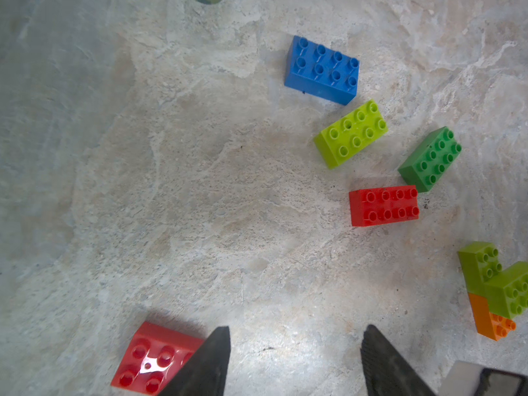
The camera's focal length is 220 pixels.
Is the fingertip distance to the block at <321, 72> shorter than 0.4 m? Yes or no?
Answer:
yes
Is the fingertip distance to the green brick at <361, 127> shorter than 0.08 m? Yes or no?
Answer:
no
Is the fingertip distance to the lime lego brick at <517, 287> shorter than 0.4 m? Yes or no?
Answer:
yes
